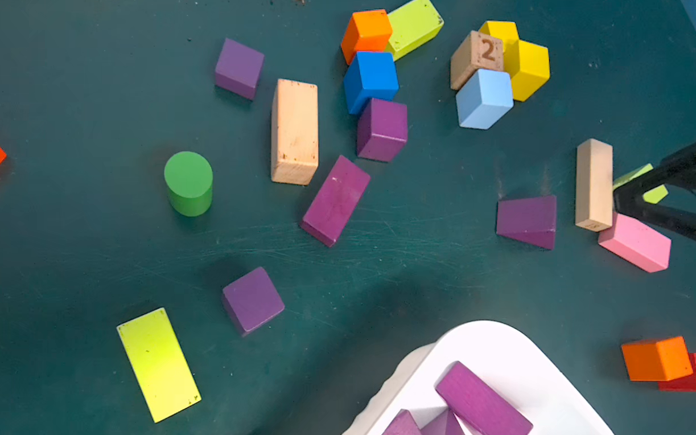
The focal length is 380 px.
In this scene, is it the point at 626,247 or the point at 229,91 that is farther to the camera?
the point at 626,247

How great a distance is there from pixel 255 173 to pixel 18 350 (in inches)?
7.27

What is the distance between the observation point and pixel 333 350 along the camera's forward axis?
263 mm

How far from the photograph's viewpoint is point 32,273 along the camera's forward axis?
0.210 m

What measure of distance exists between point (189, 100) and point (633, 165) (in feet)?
1.364

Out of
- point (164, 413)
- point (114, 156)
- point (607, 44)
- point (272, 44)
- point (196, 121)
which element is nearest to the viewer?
point (164, 413)

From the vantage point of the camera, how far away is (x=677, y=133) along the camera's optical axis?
46.4 centimetres

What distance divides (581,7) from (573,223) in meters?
0.223

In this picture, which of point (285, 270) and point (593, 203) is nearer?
point (285, 270)

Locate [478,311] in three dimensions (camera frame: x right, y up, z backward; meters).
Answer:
(0.103, -0.072, -0.316)

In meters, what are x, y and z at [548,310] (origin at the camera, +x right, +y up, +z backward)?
(0.167, -0.076, -0.341)

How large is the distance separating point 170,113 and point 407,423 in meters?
0.257

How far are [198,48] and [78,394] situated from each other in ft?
0.794

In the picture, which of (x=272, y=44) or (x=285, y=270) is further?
(x=272, y=44)

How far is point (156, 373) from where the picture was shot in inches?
8.04

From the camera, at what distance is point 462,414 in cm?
26.8

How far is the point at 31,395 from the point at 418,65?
371mm

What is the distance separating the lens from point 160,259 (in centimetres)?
24.0

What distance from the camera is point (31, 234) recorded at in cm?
21.7

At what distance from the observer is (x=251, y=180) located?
0.281m

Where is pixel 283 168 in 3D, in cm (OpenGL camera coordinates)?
(-4.7, 3.0, -27.0)

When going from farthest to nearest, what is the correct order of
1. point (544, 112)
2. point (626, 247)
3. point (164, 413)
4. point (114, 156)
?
point (544, 112) > point (626, 247) > point (114, 156) > point (164, 413)

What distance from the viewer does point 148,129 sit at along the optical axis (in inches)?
10.45
